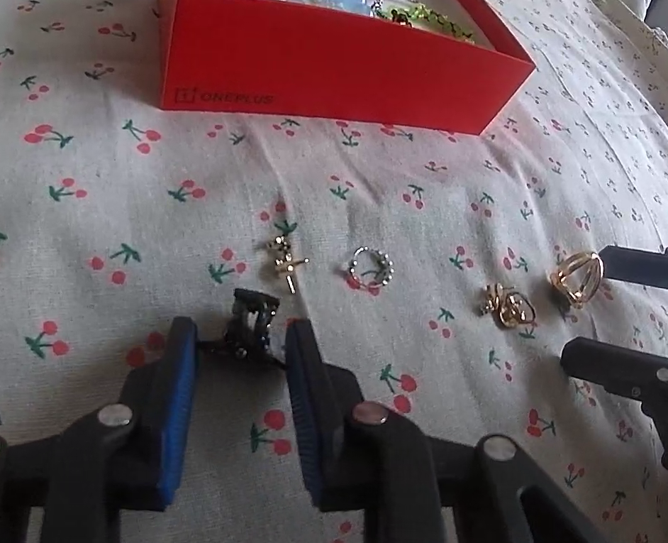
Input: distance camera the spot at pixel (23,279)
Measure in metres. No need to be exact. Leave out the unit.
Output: 0.10
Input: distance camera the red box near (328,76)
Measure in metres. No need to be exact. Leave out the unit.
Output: 0.17
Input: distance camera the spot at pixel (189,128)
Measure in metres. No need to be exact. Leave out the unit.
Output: 0.15
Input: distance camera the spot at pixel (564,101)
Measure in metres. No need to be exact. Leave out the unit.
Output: 0.30
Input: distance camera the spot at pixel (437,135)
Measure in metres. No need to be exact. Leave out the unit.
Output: 0.22
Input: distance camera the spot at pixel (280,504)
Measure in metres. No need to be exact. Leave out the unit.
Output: 0.11
